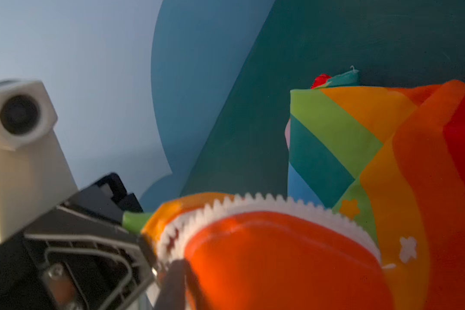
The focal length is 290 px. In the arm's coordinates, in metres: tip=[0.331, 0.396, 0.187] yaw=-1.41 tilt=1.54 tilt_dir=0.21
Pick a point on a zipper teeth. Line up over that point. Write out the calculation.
Zipper teeth: at (235, 205)
Going straight down, the gripper lands at: (193, 279)
Offset right in the picture: about 0.024 m
Offset up in the picture: about 0.010 m
Picture right, in the arm's axes = (cos(yaw), sin(yaw)) = (cos(-1.41), sin(-1.41)) = (0.160, -0.987)
Picture up, in the arm's axes = (-sin(yaw), cos(yaw)) = (0.987, 0.160)
Move = offset right * picture right + offset up * picture up = 0.024 * (0.160, -0.987) + 0.010 * (0.987, 0.160) = (0.014, -0.022) m
Target = tip + move = (0.331, 0.396) + (0.014, -0.022) = (0.345, 0.374) m
Distance to move = sqrt(0.014^2 + (-0.022)^2) = 0.026 m
Already lined up (within 0.02 m)? 0.026 >= 0.02, so no
